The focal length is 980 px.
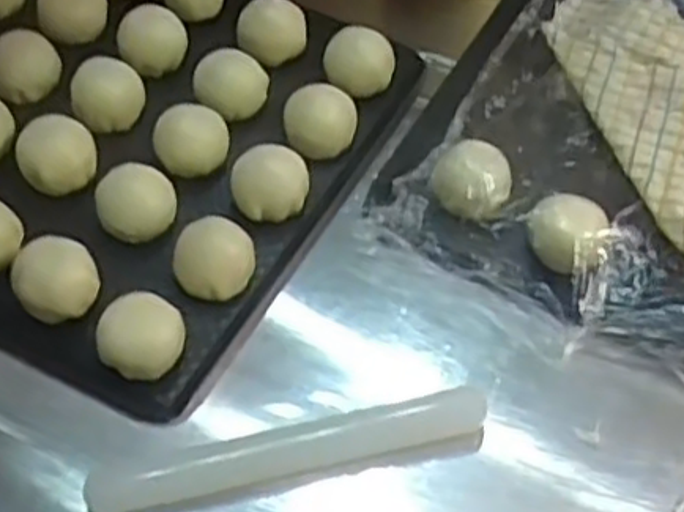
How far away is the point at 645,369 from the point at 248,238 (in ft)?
0.852

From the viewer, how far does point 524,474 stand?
1.821 feet

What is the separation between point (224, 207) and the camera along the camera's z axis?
0.664 m

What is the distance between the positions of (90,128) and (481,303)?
12.16 inches

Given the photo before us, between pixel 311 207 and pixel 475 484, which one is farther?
pixel 311 207

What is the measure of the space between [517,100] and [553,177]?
0.246 feet

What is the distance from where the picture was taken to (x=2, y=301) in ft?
2.051

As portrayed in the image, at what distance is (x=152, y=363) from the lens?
1.877ft

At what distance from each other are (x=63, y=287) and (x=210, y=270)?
0.088m

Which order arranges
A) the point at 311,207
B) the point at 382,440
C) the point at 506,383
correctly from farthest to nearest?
the point at 311,207 > the point at 506,383 > the point at 382,440

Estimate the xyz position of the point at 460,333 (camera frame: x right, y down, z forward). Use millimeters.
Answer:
(77, 50, 630)

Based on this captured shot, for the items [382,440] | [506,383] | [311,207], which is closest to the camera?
[382,440]

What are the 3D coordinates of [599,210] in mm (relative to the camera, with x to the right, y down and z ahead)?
(166, -29, 627)

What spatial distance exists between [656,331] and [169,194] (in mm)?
322

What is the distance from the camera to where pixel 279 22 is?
2.520 feet

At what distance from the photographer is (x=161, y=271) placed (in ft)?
2.087

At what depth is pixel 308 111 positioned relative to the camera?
694mm

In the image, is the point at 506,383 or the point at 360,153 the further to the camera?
the point at 360,153

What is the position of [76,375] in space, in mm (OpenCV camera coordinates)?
(-162, 73, 604)

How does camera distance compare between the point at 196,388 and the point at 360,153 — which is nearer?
the point at 196,388

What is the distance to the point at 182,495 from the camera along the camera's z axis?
0.543m

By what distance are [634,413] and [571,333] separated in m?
0.061

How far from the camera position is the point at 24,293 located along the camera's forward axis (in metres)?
0.596
